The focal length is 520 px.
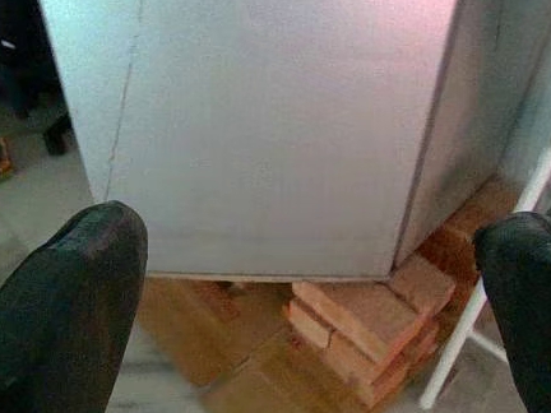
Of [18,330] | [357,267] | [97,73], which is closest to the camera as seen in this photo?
[18,330]

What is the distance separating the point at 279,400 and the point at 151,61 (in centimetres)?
61.4

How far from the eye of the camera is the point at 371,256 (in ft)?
2.683

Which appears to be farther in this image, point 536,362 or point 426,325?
point 426,325

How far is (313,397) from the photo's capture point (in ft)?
2.984

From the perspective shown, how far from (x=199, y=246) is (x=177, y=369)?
0.953ft

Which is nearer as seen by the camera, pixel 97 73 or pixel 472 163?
pixel 97 73

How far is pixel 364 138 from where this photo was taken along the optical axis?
67.1 cm

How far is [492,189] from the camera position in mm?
1039

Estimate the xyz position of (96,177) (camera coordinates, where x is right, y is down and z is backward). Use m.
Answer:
(-0.247, -0.039, -0.708)

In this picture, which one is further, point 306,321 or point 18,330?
point 306,321

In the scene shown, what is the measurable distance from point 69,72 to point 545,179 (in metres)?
0.595

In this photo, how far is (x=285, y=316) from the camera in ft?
3.372

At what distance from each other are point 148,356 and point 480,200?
701 mm

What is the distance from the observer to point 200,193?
0.721 meters

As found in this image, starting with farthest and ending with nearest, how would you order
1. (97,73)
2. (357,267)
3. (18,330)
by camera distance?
(357,267)
(97,73)
(18,330)

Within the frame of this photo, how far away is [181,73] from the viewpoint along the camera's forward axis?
0.597m

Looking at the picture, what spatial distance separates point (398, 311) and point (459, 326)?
0.313 ft

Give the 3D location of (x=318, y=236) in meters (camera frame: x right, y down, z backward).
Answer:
(0.063, 0.045, -0.783)

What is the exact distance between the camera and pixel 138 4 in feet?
1.784

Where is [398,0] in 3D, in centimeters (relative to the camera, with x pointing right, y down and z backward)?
(12.9, -21.7, -54.3)

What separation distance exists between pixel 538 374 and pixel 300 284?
0.812 meters

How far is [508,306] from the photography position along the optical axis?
9.1 cm
